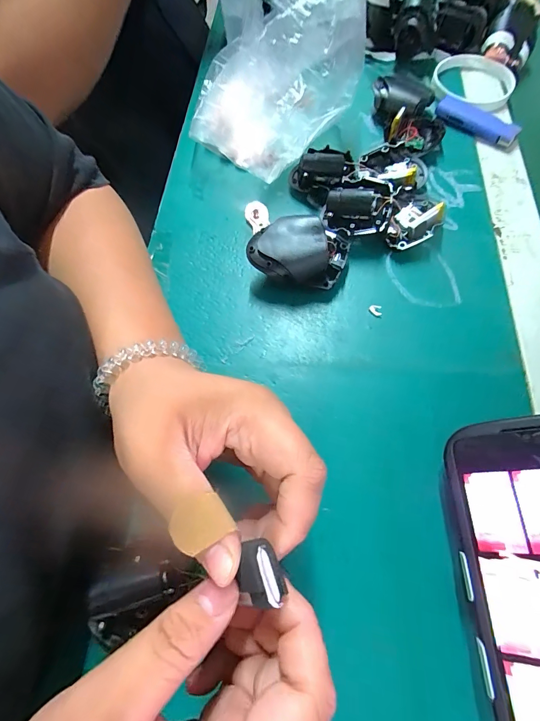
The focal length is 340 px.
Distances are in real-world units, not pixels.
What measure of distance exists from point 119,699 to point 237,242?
0.29 m

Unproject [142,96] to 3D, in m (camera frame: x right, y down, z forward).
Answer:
(-0.207, -0.432, 0.565)

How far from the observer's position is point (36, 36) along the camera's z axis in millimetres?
410

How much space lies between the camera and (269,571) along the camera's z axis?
12.5 centimetres

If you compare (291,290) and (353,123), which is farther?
(353,123)

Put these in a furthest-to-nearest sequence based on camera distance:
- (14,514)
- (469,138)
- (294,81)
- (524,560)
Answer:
(469,138)
(294,81)
(524,560)
(14,514)

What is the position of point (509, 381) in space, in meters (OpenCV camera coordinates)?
(0.170, 0.015, 0.238)

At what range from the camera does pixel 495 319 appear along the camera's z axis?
0.838ft

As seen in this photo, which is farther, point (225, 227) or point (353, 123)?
point (353, 123)

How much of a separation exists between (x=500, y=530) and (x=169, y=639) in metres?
0.16

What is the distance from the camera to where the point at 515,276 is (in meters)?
0.27

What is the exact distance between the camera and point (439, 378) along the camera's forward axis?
23.9 centimetres

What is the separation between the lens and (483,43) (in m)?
0.37

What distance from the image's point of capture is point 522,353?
242 millimetres

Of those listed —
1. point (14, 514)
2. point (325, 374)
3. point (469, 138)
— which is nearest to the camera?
point (14, 514)

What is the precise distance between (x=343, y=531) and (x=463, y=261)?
229 millimetres

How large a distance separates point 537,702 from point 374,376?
6.84 inches

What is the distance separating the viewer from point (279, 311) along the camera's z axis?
0.900ft

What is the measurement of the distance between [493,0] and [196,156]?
1.290ft

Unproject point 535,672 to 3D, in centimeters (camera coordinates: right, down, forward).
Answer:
(12.0, 13.9, 15.2)

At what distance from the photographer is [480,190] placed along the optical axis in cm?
30.5

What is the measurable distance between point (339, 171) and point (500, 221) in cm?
14.8

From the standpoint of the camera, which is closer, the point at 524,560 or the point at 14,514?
the point at 14,514
